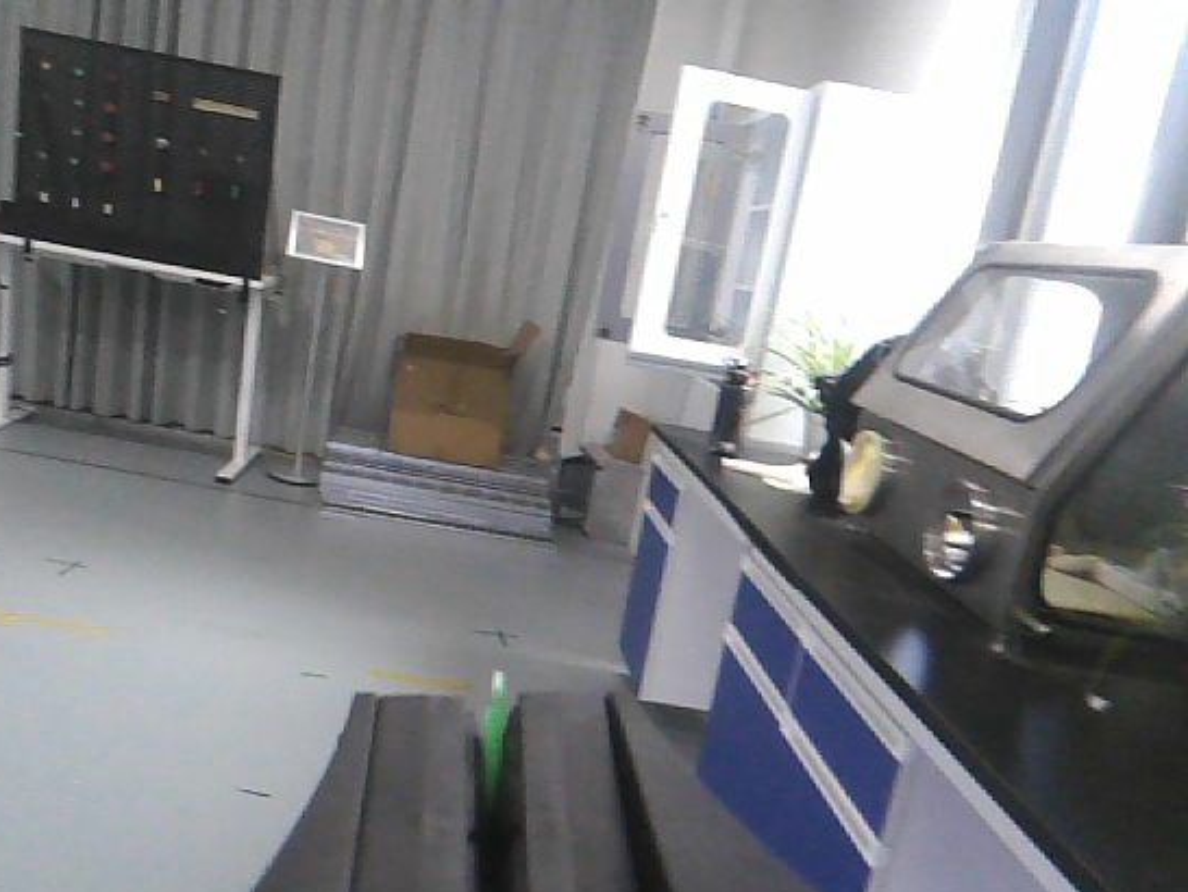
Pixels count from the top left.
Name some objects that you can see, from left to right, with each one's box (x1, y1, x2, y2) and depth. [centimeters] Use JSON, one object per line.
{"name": "blue and white cabinet", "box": [620, 437, 746, 711], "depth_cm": 262.6}
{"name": "silver machine with window", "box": [855, 244, 1188, 666], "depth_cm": 141.7}

